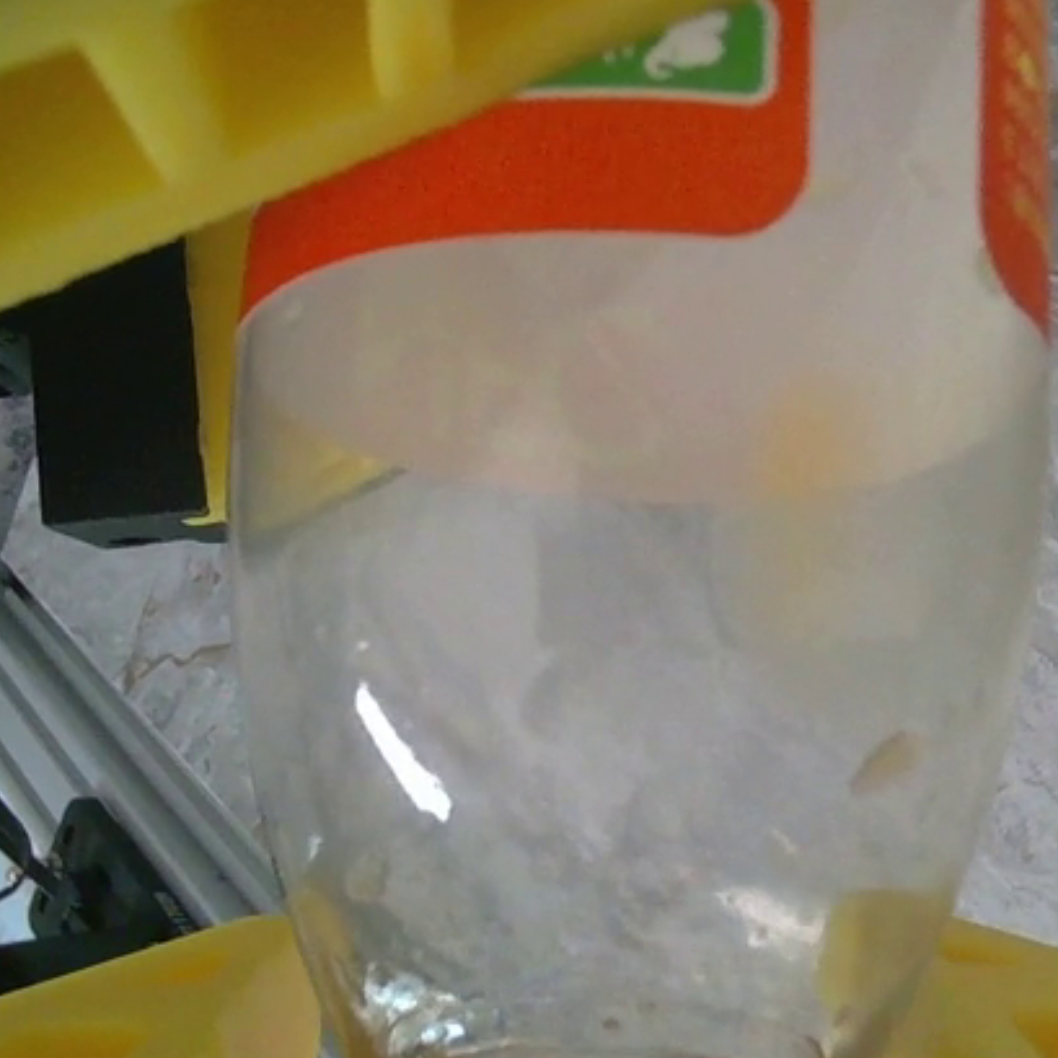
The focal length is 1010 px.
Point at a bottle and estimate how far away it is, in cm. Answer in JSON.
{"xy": [645, 399], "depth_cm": 5.3}
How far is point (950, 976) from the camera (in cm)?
7.4
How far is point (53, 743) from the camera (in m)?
0.48
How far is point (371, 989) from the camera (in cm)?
6.6
